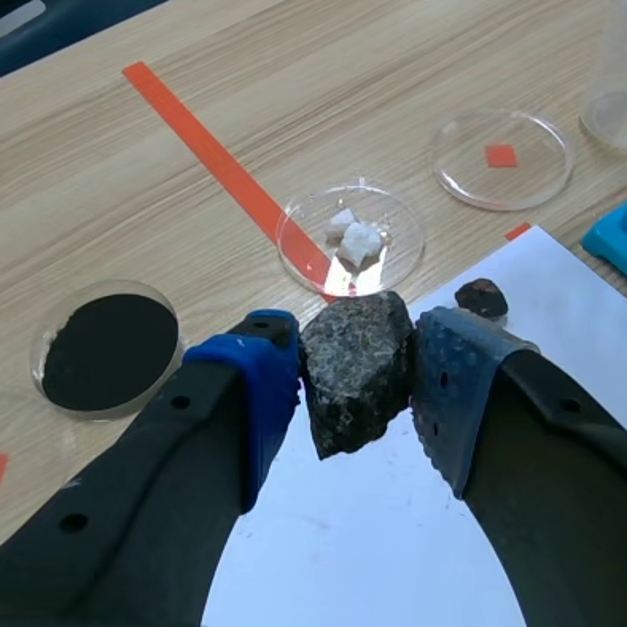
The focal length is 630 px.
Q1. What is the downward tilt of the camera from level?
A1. Around 55°.

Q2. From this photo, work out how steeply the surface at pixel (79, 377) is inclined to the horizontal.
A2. Around 2°.

